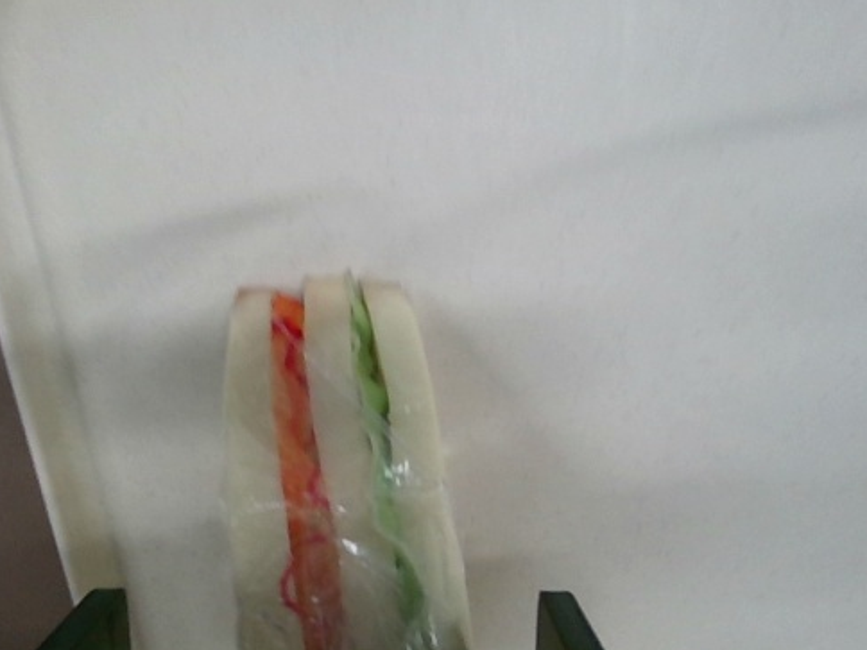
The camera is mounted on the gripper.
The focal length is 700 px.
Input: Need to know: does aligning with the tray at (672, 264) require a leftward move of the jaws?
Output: nope
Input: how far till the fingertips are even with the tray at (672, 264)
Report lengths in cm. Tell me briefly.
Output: 3.2 cm.
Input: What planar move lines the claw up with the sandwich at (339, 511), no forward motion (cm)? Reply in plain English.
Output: 0.1 cm to the right and 2.7 cm up to line up with the sandwich at (339, 511).
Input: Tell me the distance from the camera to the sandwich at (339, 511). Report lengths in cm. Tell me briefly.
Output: Approximately 14.5 cm.
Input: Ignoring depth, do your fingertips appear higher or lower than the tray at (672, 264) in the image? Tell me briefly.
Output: The fingertips are lower in the image.
